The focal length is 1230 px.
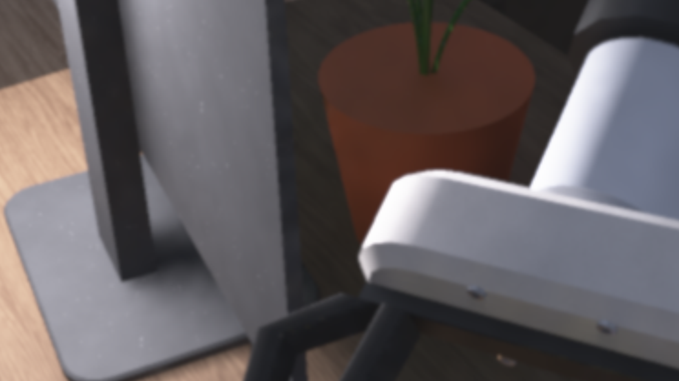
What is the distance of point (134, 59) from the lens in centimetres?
70.5

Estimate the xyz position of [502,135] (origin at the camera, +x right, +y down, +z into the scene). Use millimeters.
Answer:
(100, -34, 757)

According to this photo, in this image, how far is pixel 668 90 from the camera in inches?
12.97

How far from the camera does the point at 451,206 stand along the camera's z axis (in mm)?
323

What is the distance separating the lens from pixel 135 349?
75.6cm

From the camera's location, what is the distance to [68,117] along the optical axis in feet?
3.243

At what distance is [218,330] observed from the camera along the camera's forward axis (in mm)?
767

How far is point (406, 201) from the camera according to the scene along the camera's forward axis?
331 millimetres

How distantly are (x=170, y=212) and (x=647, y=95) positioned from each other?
576 millimetres

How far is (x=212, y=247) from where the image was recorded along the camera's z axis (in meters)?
0.647

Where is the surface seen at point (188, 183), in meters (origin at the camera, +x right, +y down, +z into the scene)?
(-0.081, -0.004, 0.659)

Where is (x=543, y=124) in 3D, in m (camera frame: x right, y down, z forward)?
(0.158, -0.051, 0.959)

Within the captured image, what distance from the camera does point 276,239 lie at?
1.730ft

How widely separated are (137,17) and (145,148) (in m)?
0.108
